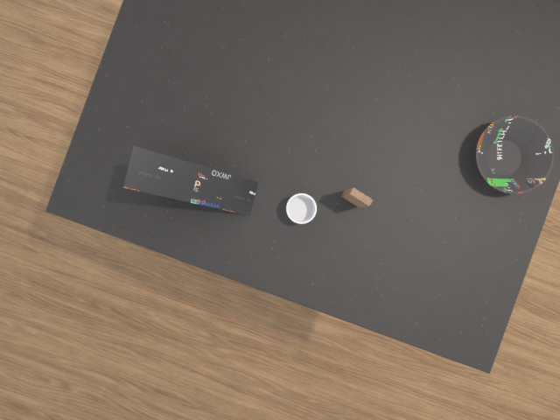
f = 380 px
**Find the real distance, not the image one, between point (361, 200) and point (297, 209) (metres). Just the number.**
0.120

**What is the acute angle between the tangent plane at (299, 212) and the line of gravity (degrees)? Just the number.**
90

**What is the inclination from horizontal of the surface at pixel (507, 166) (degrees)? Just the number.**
0

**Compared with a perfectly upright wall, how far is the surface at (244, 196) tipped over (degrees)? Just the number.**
55

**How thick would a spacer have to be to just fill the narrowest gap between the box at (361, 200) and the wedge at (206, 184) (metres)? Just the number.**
0.145

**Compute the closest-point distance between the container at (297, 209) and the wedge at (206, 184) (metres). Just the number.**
0.059

